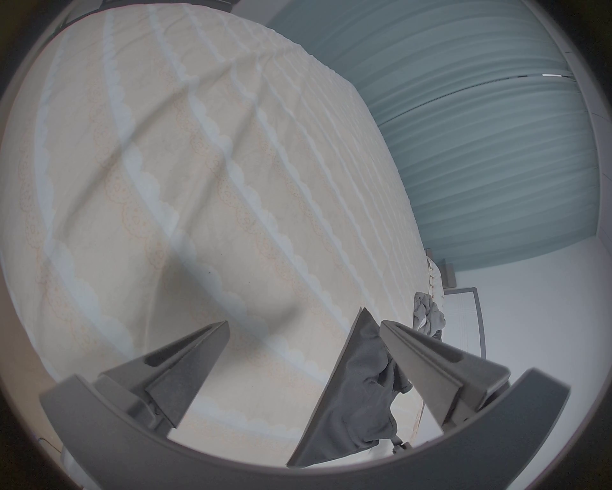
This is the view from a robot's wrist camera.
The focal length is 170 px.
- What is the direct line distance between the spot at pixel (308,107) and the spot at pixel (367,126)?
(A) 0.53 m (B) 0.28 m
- (A)
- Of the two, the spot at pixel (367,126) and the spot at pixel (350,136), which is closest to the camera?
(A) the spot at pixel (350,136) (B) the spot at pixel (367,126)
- (A)
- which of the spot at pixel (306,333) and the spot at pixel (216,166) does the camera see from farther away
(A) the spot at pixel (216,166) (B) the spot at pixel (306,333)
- (B)
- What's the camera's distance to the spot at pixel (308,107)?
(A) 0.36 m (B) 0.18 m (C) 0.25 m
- (C)
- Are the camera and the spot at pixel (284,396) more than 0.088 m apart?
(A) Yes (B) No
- (A)
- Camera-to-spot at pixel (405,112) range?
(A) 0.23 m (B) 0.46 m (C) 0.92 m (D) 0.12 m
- (C)
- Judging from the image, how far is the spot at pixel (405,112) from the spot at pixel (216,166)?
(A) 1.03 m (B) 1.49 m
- (B)
